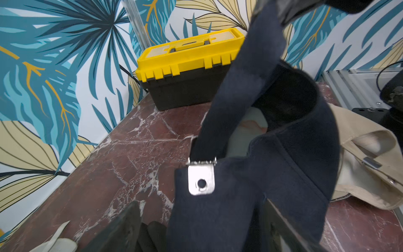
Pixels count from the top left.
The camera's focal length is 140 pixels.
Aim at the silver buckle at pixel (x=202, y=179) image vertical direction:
Up.
